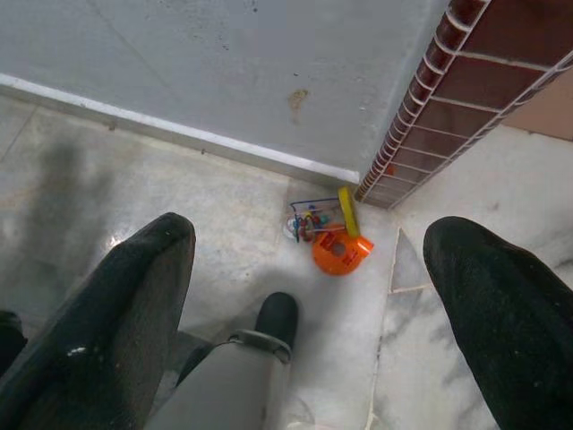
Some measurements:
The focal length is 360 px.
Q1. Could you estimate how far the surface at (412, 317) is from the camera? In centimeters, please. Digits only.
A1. 63.6

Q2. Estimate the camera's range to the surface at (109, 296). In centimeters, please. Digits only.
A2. 6.1

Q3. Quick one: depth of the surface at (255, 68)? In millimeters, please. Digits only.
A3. 339

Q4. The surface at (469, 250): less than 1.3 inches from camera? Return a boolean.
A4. false

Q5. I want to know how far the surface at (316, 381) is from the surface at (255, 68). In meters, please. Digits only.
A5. 0.524

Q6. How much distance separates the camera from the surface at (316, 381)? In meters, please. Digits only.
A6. 0.632

